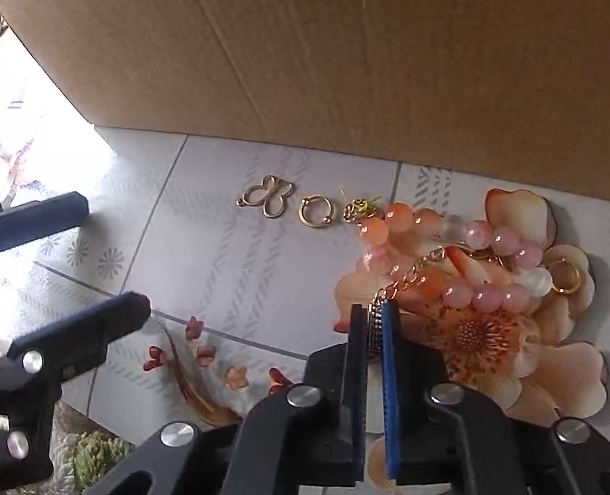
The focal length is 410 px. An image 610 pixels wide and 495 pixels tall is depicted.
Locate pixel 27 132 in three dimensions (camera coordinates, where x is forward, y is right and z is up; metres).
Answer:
(0.225, -0.195, 0.072)

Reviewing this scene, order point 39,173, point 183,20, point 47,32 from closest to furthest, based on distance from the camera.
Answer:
1. point 183,20
2. point 47,32
3. point 39,173

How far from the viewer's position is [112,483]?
0.193 ft

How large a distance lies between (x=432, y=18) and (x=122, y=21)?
101 millimetres

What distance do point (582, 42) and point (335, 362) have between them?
0.098 m

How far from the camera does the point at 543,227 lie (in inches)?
5.03

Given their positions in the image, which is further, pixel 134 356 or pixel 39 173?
pixel 39 173

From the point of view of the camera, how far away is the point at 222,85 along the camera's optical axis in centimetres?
13.5

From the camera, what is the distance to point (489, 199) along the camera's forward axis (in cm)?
13.7

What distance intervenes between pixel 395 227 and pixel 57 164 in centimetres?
19.3

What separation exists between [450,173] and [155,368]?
0.440 feet

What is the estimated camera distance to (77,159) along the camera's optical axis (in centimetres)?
19.9

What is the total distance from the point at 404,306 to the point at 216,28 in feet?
0.349

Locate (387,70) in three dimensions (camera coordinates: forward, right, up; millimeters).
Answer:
(104, 22, 49)

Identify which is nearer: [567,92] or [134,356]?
[567,92]

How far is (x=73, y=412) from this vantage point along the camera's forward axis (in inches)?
5.72

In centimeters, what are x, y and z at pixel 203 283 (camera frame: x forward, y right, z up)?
(15.1, -3.9, -1.4)

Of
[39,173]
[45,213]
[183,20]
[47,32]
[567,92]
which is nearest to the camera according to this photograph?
[567,92]

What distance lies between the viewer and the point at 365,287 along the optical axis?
0.136m

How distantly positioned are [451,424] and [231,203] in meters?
0.120

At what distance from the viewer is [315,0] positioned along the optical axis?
0.287 feet

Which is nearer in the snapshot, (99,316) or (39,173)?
(99,316)

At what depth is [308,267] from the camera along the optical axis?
0.473 feet
